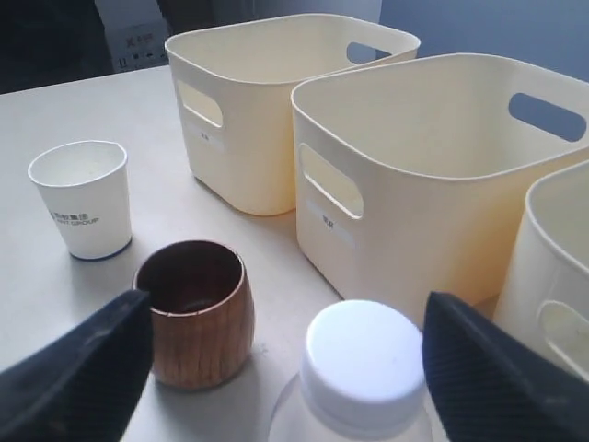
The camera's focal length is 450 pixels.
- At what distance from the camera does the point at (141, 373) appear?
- 4.0 in.
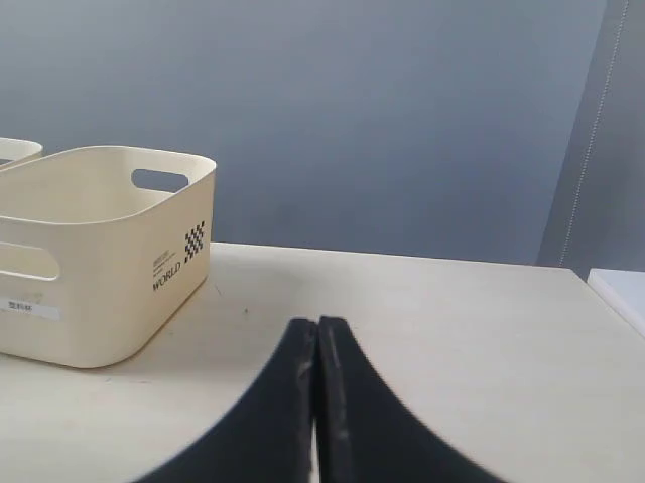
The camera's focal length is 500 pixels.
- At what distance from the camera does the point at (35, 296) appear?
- 15.9 in.
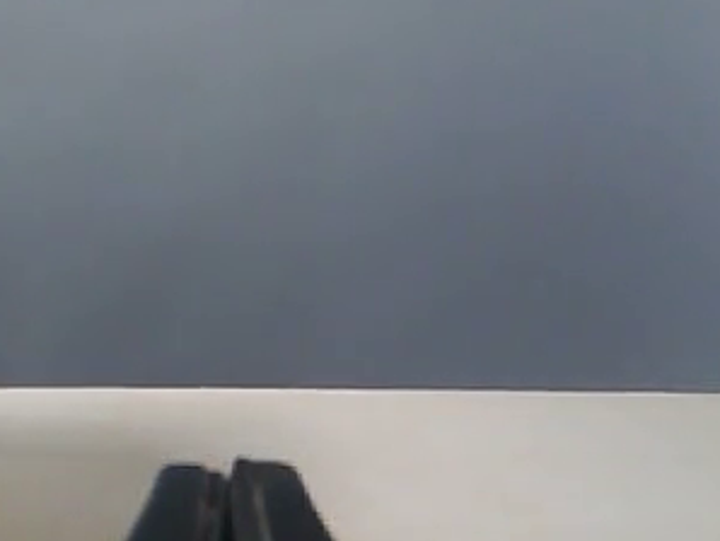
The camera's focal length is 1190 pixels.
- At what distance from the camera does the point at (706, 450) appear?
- 26.3 in.
